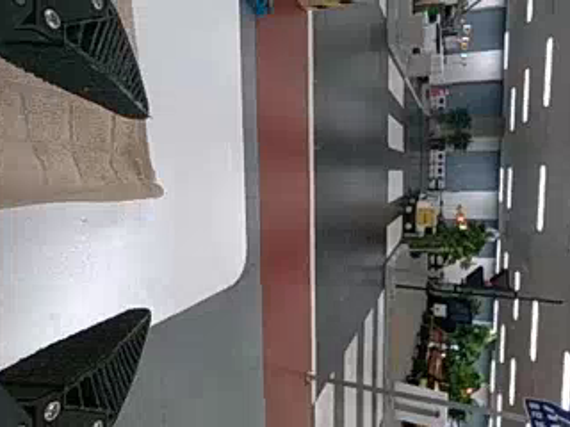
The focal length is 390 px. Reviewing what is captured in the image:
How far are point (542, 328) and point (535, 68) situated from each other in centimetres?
584.3

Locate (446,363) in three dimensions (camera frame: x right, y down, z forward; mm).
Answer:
(4476, 4181, 10518)

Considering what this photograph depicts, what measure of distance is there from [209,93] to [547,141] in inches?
339.45

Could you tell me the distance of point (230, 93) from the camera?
440 millimetres

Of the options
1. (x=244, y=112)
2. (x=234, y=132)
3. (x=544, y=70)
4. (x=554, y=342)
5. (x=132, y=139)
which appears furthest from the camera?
(x=544, y=70)

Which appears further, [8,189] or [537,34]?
[537,34]

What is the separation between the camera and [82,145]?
0.899ft

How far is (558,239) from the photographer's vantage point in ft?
20.482

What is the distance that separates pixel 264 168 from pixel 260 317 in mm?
898

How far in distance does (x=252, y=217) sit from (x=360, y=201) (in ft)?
8.882

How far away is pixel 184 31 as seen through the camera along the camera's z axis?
1.212 ft

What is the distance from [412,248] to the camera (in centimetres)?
839.5

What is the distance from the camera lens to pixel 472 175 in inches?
531.31

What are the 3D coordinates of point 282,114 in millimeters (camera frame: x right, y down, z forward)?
(-16, -653, 2553)

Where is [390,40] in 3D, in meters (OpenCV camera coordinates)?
(1.763, -2.891, 6.322)

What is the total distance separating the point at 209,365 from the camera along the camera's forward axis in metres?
1.849

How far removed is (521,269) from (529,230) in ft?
4.782

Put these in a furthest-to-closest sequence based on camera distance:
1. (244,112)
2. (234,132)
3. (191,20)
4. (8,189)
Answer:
(244,112)
(234,132)
(191,20)
(8,189)

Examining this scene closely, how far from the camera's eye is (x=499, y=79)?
12.831m

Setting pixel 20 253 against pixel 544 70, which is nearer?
pixel 20 253

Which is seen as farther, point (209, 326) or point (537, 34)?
point (537, 34)

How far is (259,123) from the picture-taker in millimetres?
2257

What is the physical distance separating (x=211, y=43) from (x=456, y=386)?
1094.4 centimetres
